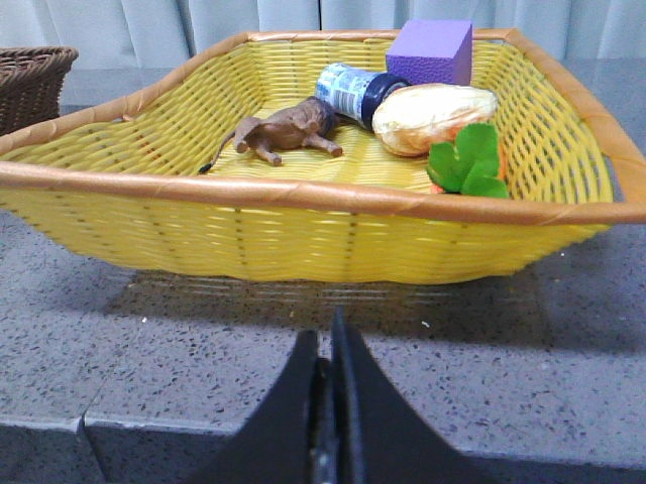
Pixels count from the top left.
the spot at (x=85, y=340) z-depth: 23.1 cm
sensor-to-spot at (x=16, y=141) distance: 25.4 cm
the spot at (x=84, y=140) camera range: 29.4 cm
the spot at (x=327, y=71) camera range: 44.2 cm
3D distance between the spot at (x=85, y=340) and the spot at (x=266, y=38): 38.2 cm
